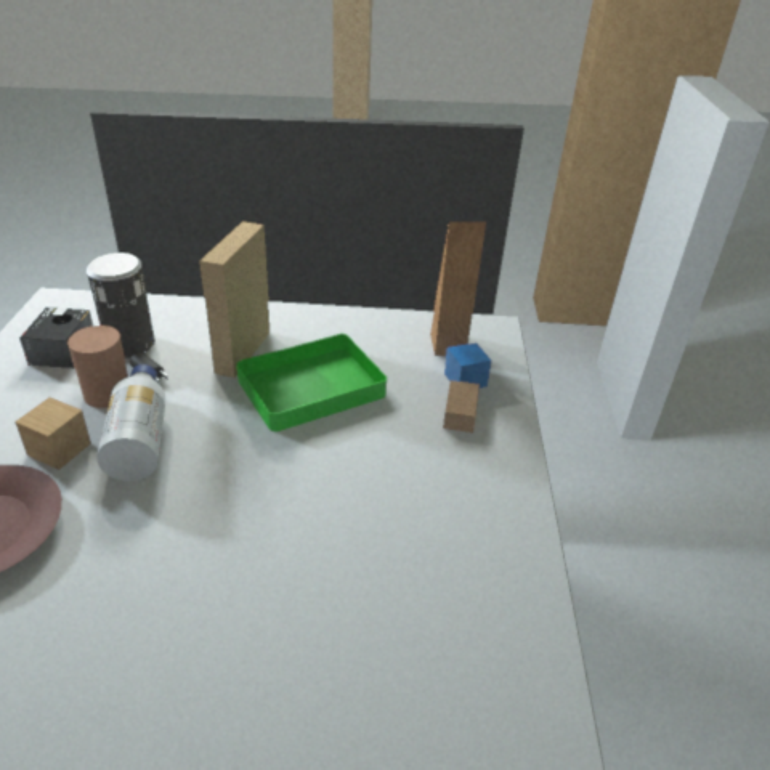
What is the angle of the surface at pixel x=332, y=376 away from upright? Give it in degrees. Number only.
90
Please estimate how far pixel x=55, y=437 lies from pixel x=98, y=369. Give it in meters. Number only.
0.102
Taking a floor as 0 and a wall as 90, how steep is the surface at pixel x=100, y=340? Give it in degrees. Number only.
1
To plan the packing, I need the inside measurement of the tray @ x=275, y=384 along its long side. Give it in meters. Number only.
0.150
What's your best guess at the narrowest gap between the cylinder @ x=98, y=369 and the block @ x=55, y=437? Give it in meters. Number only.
0.049
